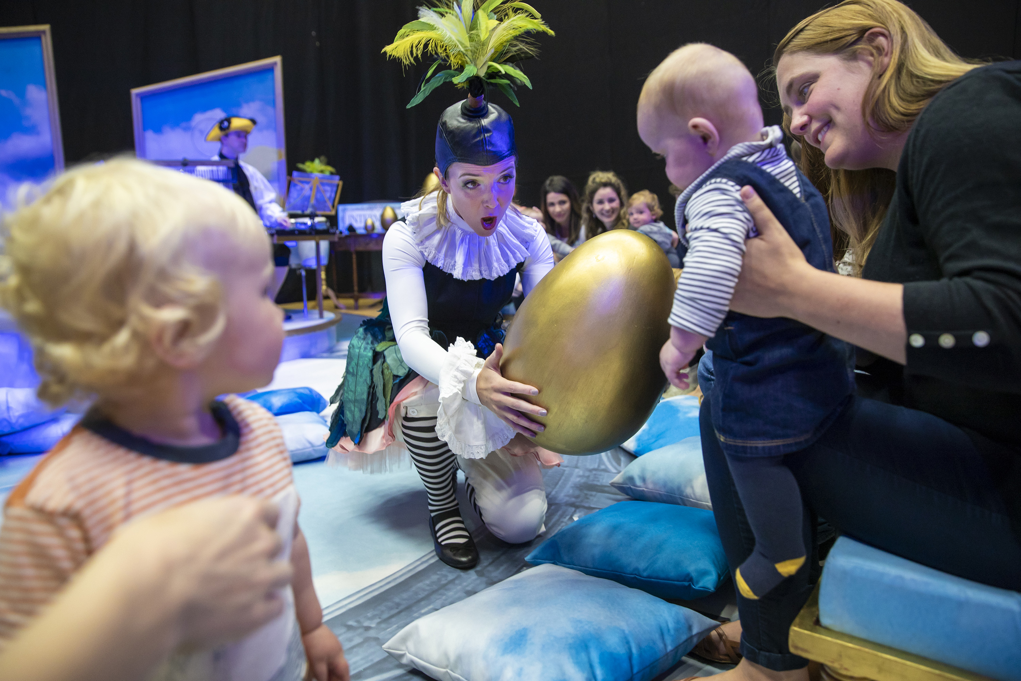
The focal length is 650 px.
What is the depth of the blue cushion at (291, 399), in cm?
253.9
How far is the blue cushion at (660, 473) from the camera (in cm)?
175.0
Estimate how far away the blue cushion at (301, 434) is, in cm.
225.8
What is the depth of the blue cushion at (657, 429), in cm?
225.4
